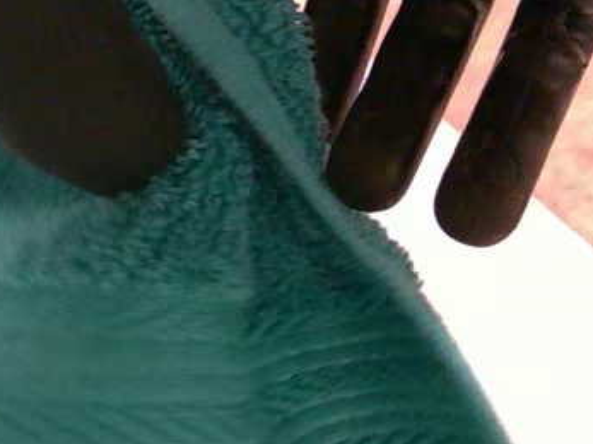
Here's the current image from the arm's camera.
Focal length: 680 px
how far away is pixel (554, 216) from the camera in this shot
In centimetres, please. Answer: About 63.2 centimetres.
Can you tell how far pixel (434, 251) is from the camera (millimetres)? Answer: Approximately 465 millimetres.
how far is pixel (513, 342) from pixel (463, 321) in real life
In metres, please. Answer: Around 0.038 metres.
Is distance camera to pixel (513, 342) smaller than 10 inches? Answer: No.
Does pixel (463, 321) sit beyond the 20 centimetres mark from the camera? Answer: Yes.
